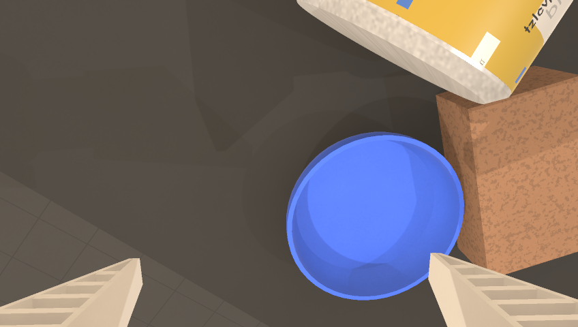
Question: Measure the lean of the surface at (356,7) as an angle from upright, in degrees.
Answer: 33

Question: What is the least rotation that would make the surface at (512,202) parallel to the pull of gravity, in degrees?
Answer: 90

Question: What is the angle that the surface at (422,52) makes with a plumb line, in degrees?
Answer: 44

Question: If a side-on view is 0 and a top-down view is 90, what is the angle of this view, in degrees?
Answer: 69

